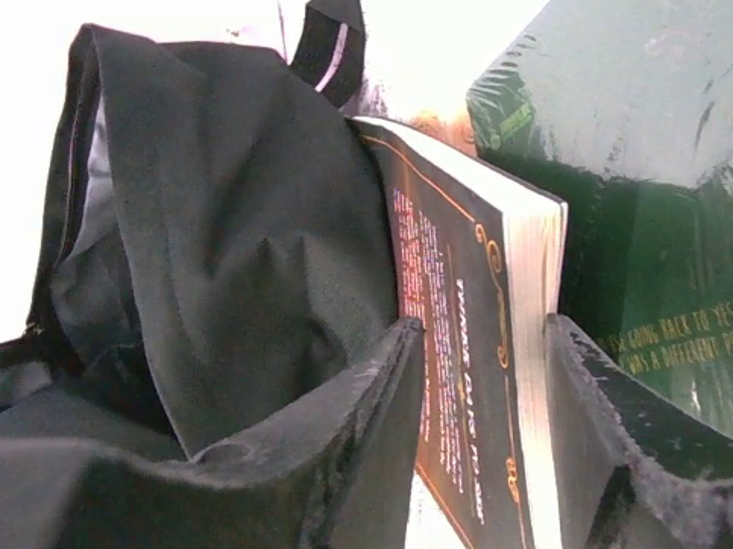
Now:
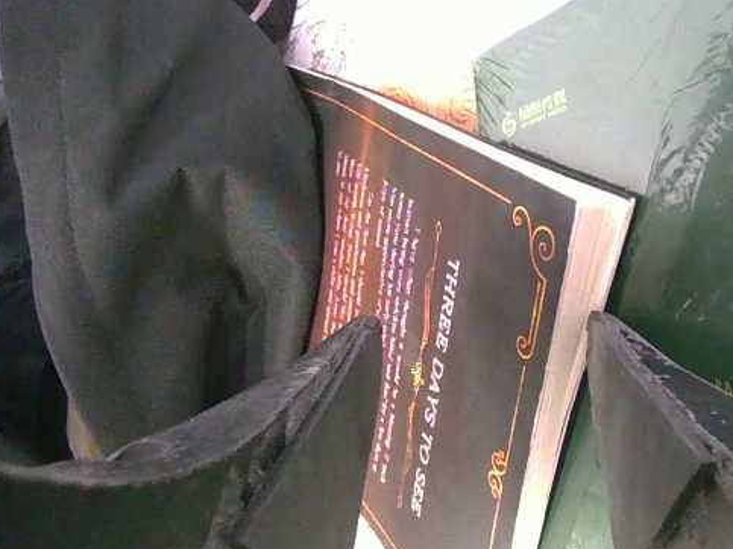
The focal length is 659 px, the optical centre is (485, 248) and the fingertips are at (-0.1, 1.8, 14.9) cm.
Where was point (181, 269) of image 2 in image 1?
[270, 327]
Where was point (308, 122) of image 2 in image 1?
[370, 166]
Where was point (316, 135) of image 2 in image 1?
[377, 177]
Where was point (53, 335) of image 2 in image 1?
[166, 392]
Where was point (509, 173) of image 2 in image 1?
[470, 194]
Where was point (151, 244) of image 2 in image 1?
[243, 308]
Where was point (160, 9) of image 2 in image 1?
[237, 98]
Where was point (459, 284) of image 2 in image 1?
[465, 302]
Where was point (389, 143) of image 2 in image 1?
[415, 177]
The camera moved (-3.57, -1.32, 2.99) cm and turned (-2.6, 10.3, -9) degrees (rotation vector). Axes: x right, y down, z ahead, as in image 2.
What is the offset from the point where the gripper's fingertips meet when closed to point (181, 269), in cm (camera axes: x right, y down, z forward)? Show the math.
Match in image 1: (270, 327)
Lens distortion: small
Corrected for the turn = (270, 327) rotated by (2.6, -10.3, 9) degrees = (122, 255)
Disparity in x = 122 - 181 = -59 px
Pixels from centre = 122 - 485 = -363 px
Depth = (focal length * move right - pixels from centre * move ahead) / disparity = (659 * (-3.57) - (-363) * 2.99) / (-59) = (-2352.63 - (-1085.37)) / (-59) = -1267.26 / (-59) = 21.5 cm
Right of the camera = (x - centre x) * depth / focal length = (181 - 485) * 21.5 / 659 = -9.9 cm
Down from the camera = (y - centre y) * depth / focal length = (269 - 248) * 21.5 / 659 = 0.7 cm
From the fingertips = (right, down, depth) - fingertips = (-9.9, 0.7, 21.5) - (-0.1, 1.8, 14.9) = (-9.8, -1.1, 6.6) cm
Between the fingers? no
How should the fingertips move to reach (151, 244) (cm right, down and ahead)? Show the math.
Match in image 1: (243, 308)
Lens distortion: small
Corrected for the turn = (243, 308) rotated by (2.6, -10.3, 9) degrees = (94, 230)
Disparity in x = 94 - 151 = -57 px
Pixels from centre = 94 - 485 = -391 px
Depth = (focal length * move right - pixels from centre * move ahead) / disparity = (659 * (-3.57) - (-391) * 2.99) / (-57) = (-2352.63 - (-1169.09)) / (-57) = -1183.54 / (-57) = 20.8 cm
Right of the camera = (x - centre x) * depth / focal length = (151 - 485) * 20.8 / 659 = -10.5 cm
Down from the camera = (y - centre y) * depth / focal length = (244 - 248) * 20.8 / 659 = -0.1 cm
From the fingertips = (right, down, depth) - fingertips = (-10.5, -0.1, 20.8) - (-0.1, 1.8, 14.9) = (-10.4, -1.9, 5.9) cm
Between the fingers? no
